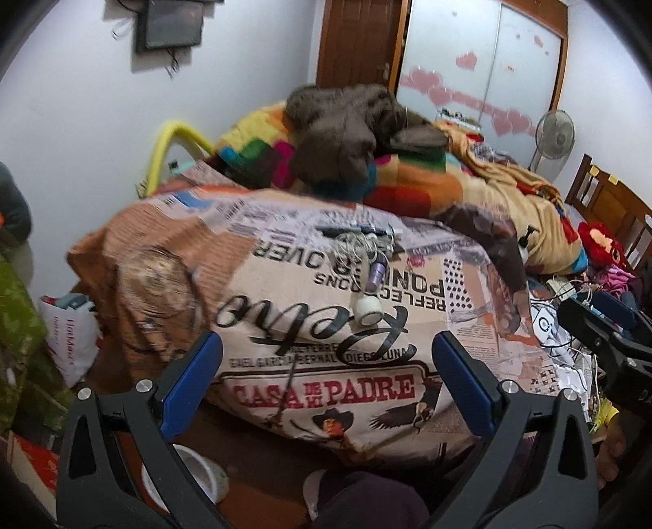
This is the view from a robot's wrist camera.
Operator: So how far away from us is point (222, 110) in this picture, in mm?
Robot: 1353 millimeters
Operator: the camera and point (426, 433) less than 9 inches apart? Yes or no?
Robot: no
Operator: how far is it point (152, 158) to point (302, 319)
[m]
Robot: 1.244 meters
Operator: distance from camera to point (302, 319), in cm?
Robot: 32.6 centimeters
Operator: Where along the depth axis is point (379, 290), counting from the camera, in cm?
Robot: 37.3 centimeters
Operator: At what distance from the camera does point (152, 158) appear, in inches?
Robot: 38.4 inches
